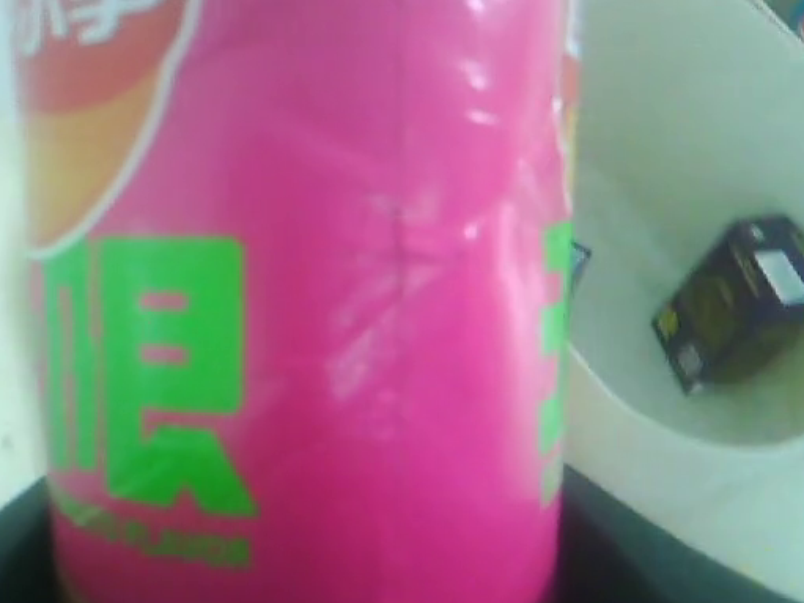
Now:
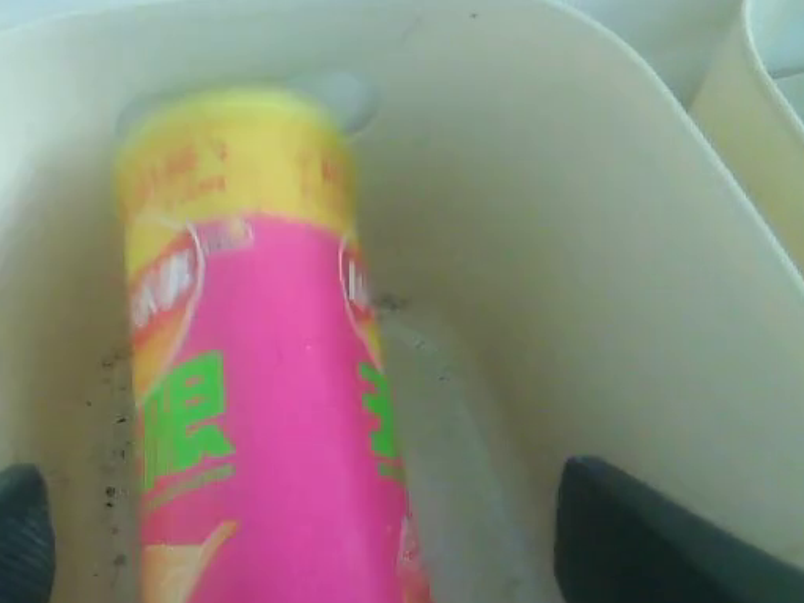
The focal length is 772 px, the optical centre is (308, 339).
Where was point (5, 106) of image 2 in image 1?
[7, 160]
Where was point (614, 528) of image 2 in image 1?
on the gripper
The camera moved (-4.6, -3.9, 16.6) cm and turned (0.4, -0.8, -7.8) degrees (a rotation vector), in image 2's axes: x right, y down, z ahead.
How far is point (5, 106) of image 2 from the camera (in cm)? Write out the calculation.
In image 1: (7, 160)
Lens distortion: small
With the camera's turn undone = (7, 160) rotated by (-0.4, 0.8, 7.8) degrees = (46, 128)
Disparity in x = 46 - 5 = 41 px
Pixels from centre = 46 - 308 = -262 px
Depth = (focal length * move right - pixels from centre * move ahead) / disparity = (772 * (-4.6) - (-262) * 16.6) / 41 = (-3551.2 - (-4349.2)) / 41 = 798 / 41 = 19.5 cm
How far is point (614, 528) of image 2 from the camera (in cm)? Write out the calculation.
In image 1: it moves with the camera, so can't triangulate
Depth ~ 10.3 cm
